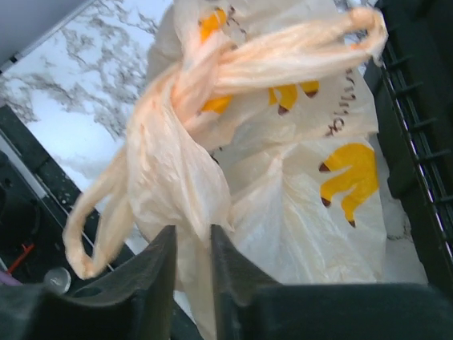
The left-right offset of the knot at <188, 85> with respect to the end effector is 0.003 metres to the left.
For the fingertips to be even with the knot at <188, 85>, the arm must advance 0.075 metres.
